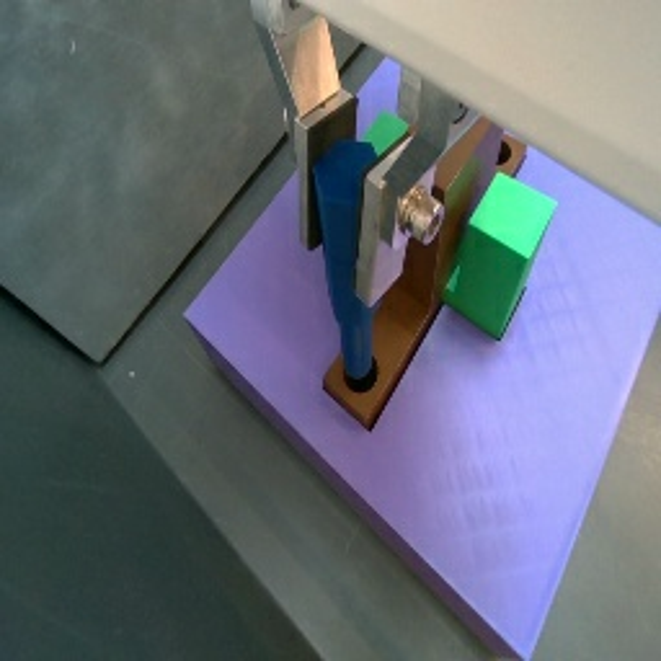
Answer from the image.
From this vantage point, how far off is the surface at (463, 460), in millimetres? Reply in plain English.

Along the camera's viewing axis, the surface at (463, 460) is 203 mm out.

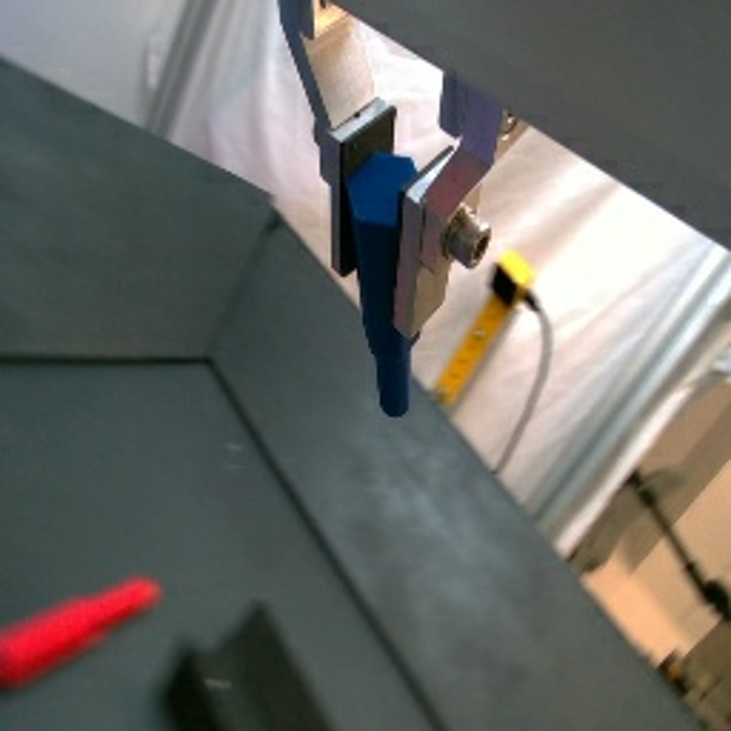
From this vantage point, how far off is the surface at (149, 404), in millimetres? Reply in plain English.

Along the camera's viewing axis, the surface at (149, 404) is 495 mm out.

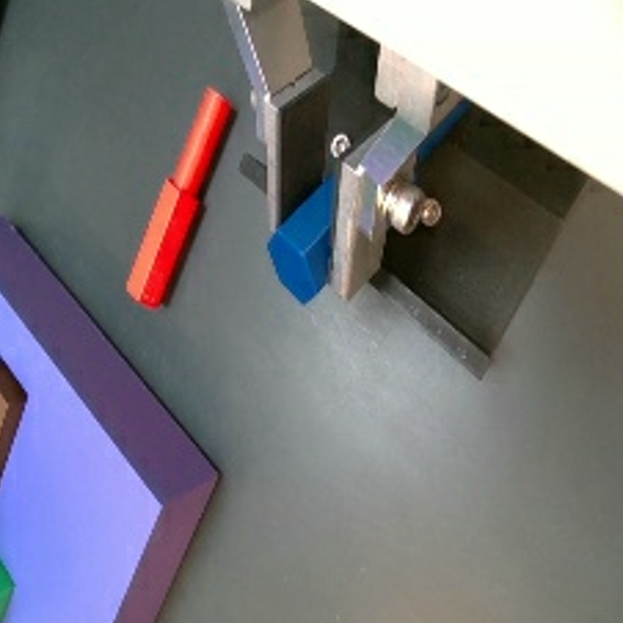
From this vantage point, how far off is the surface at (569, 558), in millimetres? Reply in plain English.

Along the camera's viewing axis, the surface at (569, 558) is 186 mm out.

